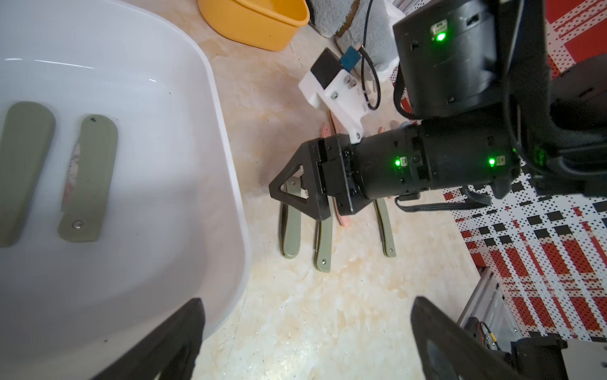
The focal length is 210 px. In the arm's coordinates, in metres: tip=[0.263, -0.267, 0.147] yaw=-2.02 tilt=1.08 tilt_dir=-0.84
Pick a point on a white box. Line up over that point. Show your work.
White box: at (230, 165)
Spot straight below the gripper: (221, 308)
Error right in the picture ≈ -0.029 m, ignoring height (the point only appears right of the landing spot because of the viewpoint)
Error up in the picture ≈ 0.097 m
Picture right, in the arm's axes = (cos(yaw), sin(yaw)) = (cos(-2.02), sin(-2.02)) = (-0.434, -0.901)
Picture up, in the arm's axes = (-sin(yaw), cos(yaw)) = (0.901, -0.434)
Move = error right × picture right + error up × picture up = -0.029 × (-0.434, -0.901) + 0.097 × (0.901, -0.434) = (0.100, -0.016) m
New position = tip + move = (0.263, -0.267) + (0.100, -0.016) = (0.363, -0.283) m
Distance to move = √(0.100² + (-0.016)²) = 0.101 m
Lined up already (within 0.02 m)? 0.101 ≥ 0.02, so no
